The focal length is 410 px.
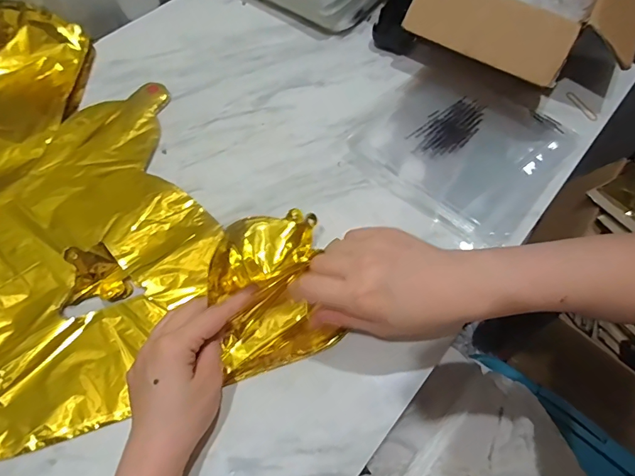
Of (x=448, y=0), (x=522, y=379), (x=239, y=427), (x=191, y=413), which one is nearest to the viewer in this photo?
(x=191, y=413)

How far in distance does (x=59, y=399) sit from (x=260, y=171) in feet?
0.933

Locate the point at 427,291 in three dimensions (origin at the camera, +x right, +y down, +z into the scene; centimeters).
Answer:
(8.2, 3.9, 29.9)

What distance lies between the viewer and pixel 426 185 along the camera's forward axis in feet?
1.506

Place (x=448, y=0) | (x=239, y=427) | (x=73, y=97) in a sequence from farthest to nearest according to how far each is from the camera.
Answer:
(x=73, y=97), (x=448, y=0), (x=239, y=427)

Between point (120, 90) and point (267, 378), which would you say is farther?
point (120, 90)

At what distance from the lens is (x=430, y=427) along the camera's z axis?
0.515 meters

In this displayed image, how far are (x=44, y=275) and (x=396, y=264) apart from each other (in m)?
0.338

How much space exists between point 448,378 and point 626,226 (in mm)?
512

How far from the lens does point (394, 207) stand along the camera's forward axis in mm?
448

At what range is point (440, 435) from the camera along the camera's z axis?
50.7 cm

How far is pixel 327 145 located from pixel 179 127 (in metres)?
0.179

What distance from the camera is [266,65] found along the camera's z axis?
0.560m

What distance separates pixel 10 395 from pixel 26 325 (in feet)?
0.198

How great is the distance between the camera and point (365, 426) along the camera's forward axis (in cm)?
34.9

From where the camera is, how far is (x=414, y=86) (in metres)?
0.539

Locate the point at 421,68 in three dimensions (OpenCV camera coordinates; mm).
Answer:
(142, -230, 549)

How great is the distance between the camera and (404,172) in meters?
0.468

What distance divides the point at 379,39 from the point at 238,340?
438 mm

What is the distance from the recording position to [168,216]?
17.46 inches

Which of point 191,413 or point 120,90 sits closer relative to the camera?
point 191,413

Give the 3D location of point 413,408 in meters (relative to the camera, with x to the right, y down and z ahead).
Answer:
(0.127, 0.223, 0.529)
